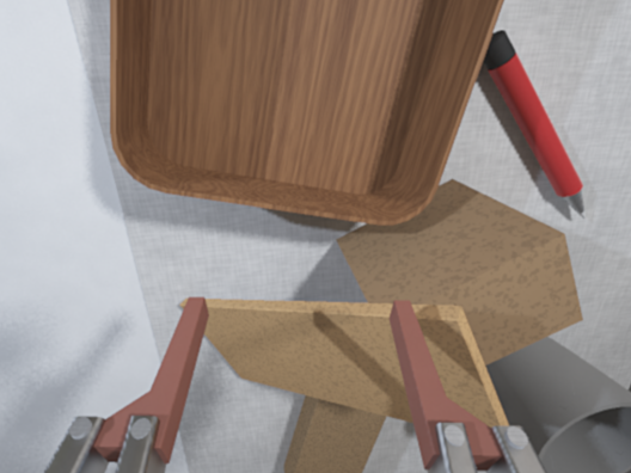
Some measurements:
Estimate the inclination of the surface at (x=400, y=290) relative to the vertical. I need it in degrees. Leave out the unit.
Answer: 0
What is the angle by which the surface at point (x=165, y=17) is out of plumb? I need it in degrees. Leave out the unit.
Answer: 90
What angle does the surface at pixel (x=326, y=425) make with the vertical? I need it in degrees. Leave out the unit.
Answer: 90
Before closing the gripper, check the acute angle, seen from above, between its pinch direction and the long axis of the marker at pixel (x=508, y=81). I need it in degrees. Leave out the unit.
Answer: 48
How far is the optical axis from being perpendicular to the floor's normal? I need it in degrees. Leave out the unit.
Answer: 64
